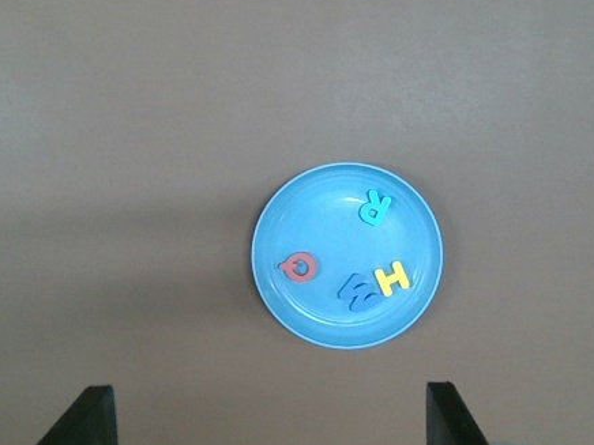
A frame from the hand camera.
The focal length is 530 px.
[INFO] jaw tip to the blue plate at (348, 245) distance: 40.4 cm
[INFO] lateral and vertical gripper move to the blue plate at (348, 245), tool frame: 5.9 cm right; 3.6 cm down
